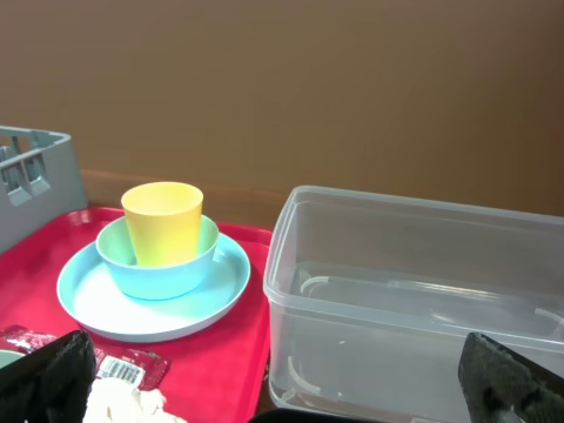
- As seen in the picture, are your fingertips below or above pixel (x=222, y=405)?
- The fingertips appear above pixel (x=222, y=405) in the picture.
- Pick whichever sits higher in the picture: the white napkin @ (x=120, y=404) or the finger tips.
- The finger tips are higher in the picture.
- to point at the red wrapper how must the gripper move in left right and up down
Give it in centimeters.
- Shift it 10.9cm left and 16.0cm down.
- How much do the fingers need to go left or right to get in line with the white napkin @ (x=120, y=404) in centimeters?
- Probably 9.6cm left.
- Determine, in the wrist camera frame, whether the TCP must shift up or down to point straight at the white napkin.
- Down, in the camera frame.
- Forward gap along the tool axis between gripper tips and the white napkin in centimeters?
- Looks like 8.8cm.
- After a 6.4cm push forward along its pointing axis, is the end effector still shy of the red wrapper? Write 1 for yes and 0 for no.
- 1
